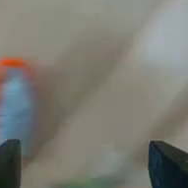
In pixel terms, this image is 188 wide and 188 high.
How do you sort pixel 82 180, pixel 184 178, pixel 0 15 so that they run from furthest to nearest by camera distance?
1. pixel 82 180
2. pixel 0 15
3. pixel 184 178

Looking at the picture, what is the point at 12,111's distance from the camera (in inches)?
8.42

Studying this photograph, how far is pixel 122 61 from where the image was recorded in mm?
232

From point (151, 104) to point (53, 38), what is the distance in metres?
0.085

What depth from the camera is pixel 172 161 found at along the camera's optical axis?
91 millimetres

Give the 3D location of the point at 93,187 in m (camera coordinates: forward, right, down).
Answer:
(0.246, -0.001, 0.072)

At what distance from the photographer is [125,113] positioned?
0.781ft

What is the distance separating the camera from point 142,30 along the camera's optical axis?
0.229 metres

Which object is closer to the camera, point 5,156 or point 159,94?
point 5,156

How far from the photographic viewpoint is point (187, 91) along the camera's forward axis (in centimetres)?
23.7

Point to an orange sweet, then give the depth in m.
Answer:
[9, 110], 0.213 m

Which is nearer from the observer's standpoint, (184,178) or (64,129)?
(184,178)

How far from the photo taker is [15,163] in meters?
0.091

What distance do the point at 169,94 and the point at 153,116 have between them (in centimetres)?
2.0

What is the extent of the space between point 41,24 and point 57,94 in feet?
0.167

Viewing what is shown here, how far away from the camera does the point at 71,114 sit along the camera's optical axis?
0.237m

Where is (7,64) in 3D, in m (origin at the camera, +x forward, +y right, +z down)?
(0.222, -0.062, -0.021)

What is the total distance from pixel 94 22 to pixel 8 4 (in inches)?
2.48
